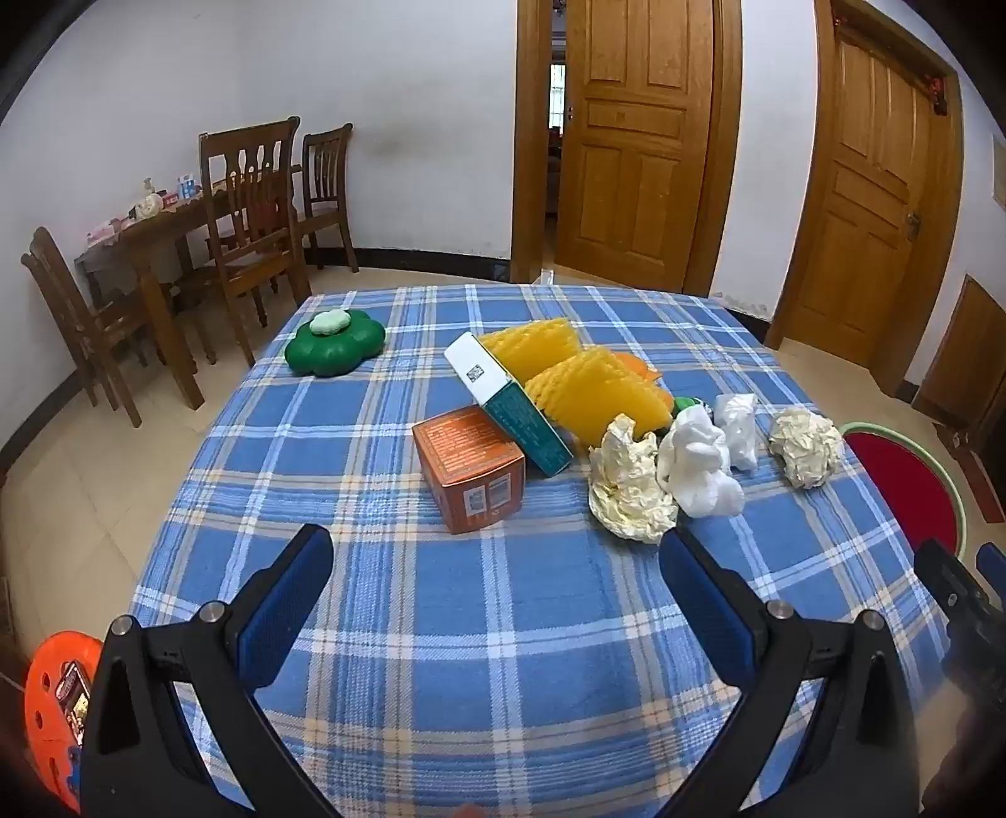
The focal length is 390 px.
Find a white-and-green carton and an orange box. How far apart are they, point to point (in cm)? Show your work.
White-and-green carton: pixel (490, 384), depth ~ 17.2 cm
Orange box: pixel (473, 467), depth ~ 18.2 cm
Offset in the image plane ~ 3.9 cm
Depth offset = 18.2 - 17.2 = 1.0 cm
Straight-line distance = sqrt(offset in the image plane**2 + depth offset**2) = sqrt(3.9**2 + 1.0**2) = 4.0 cm
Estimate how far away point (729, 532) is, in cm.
19.5
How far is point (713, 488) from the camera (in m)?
0.165
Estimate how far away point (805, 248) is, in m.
1.189
